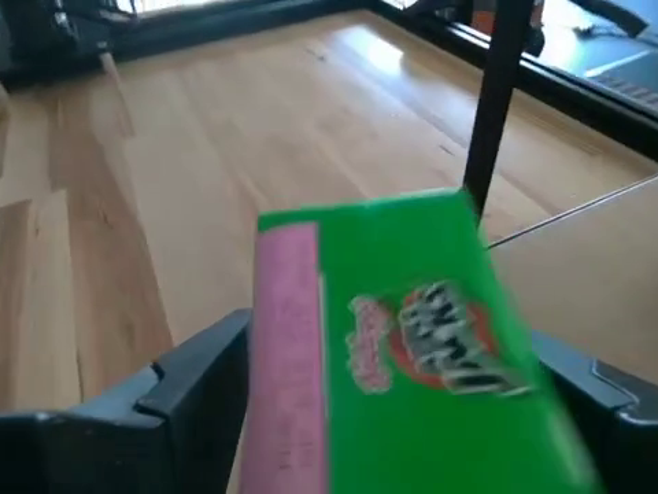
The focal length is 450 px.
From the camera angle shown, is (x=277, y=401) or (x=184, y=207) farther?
(x=184, y=207)

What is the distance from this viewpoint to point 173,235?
0.270m

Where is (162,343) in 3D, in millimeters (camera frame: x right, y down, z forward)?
(-81, 47, 214)

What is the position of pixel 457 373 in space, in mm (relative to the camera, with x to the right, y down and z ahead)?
(18, 18, 64)

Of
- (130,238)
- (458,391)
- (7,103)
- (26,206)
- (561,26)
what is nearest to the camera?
(458,391)

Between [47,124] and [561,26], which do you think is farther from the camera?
[561,26]

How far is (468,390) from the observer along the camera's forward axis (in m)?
0.063

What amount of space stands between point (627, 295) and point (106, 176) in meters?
0.321

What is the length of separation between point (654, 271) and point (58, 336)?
10.58 inches

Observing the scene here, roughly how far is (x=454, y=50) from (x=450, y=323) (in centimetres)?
43.5

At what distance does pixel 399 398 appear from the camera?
6.3cm

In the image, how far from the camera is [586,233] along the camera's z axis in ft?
0.622

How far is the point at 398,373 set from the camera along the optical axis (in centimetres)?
6.5

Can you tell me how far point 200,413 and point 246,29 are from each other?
53.7 centimetres

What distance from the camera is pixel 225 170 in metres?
0.316

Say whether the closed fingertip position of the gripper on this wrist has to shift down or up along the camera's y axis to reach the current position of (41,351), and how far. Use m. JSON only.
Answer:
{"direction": "down", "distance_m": 0.032}

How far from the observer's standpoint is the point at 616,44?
2519 mm

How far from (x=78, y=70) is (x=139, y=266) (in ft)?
1.065

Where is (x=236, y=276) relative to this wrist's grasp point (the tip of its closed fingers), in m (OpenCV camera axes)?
(-0.059, -0.003, 0.134)

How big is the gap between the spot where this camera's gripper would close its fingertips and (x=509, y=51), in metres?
0.079

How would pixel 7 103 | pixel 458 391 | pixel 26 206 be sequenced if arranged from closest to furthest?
1. pixel 458 391
2. pixel 26 206
3. pixel 7 103

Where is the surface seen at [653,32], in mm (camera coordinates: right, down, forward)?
(1888, -1251, 2607)

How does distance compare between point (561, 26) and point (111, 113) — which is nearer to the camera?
point (111, 113)

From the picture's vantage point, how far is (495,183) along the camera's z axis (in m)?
0.291

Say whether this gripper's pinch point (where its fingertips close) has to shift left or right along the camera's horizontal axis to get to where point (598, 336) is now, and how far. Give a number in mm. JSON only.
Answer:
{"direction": "right", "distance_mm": 84}

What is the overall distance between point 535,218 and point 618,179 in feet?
0.236

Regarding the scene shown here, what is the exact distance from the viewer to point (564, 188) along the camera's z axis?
0.926 ft
